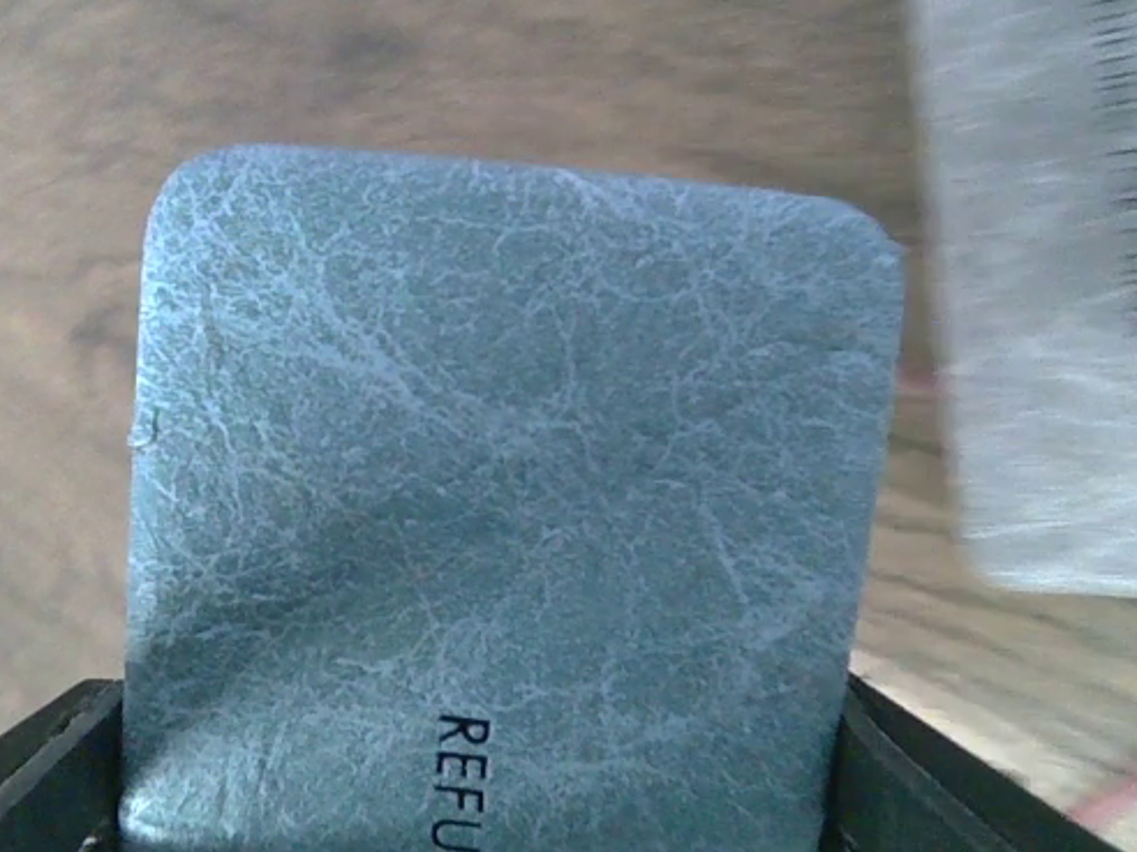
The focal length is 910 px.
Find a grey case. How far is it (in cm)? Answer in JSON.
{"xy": [509, 444], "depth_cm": 7.7}
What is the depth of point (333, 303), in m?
0.076
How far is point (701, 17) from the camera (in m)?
0.236
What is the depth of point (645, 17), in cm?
24.5
